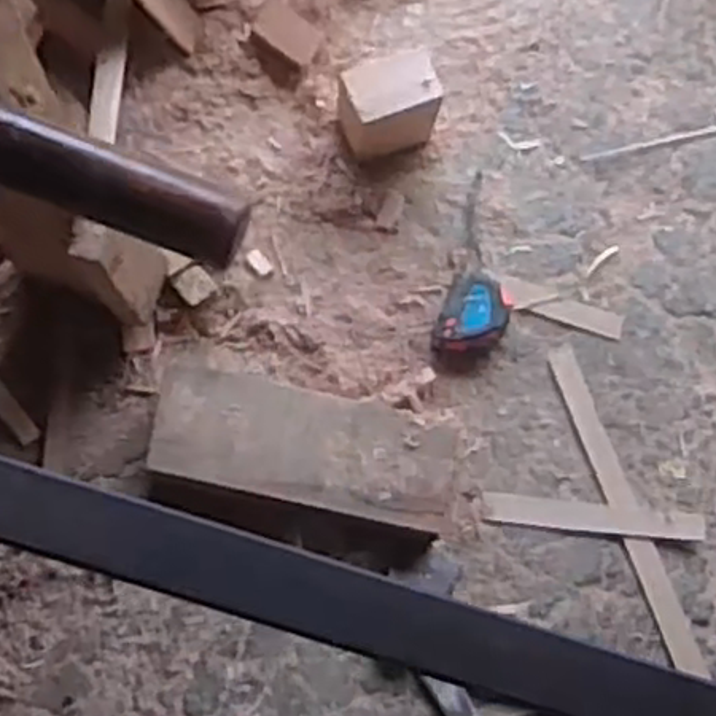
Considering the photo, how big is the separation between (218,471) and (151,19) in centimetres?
50.8

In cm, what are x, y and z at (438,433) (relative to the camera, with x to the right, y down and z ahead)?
(8.2, 7.9, 111.1)

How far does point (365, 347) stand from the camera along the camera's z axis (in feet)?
3.92

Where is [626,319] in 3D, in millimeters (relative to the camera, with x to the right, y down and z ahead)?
(295, -40, 1212)

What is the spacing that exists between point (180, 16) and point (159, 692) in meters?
0.74

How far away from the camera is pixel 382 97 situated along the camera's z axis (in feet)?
3.73

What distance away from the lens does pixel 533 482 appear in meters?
1.16

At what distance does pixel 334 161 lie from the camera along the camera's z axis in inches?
48.72

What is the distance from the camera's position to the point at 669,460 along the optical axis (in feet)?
3.84

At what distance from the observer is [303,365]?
1181 millimetres

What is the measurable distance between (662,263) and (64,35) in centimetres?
70.0

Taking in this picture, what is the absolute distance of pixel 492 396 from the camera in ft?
3.89

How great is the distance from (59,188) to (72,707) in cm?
79.8

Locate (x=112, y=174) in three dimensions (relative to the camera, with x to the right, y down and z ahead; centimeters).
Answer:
(-8.9, -6.5, 40.0)

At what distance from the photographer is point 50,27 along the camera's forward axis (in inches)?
46.46

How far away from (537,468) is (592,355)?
5.60 inches

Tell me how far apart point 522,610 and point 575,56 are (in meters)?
0.64

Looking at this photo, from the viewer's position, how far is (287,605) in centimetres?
36.9
